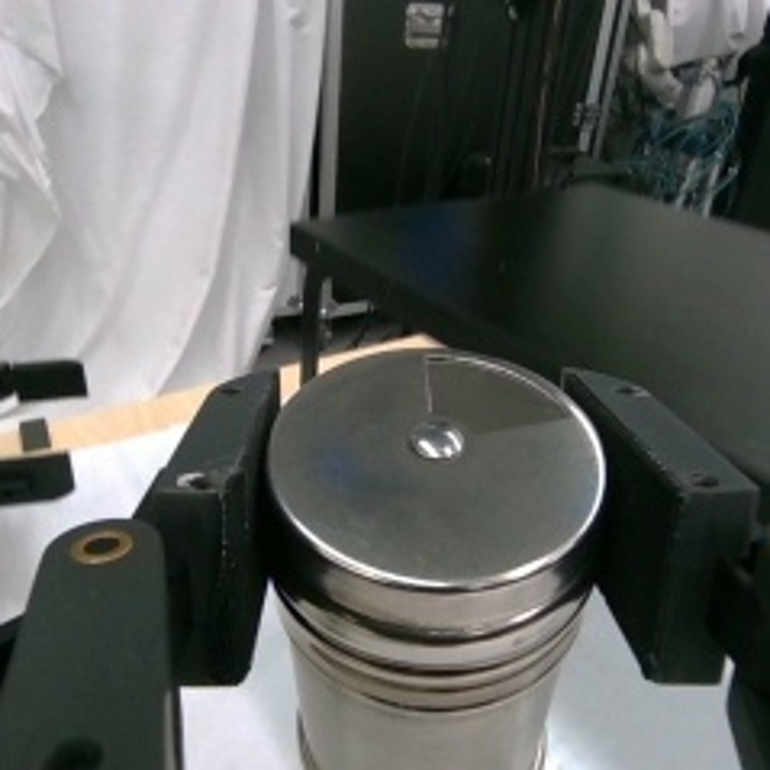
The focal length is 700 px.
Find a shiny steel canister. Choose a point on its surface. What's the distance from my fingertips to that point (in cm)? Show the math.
Where the fingertips would meet: at (412, 425), depth ≈ 11.2 cm
Shiny steel canister: at (436, 462), depth ≈ 8.2 cm
Forward = object depth − fingertip depth = 8.2 − 11.2 = -3.0 cm
Right of the fingertips ≈ 0.0 cm
Down from the fingertips ≈ 0.3 cm
Total distance = √(forward² + right² + down²) = √((-3.0)² + 0.0² + 0.3²) = 3.0 cm
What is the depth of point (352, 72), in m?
1.84
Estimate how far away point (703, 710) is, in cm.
34.7
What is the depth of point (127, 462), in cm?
50.8
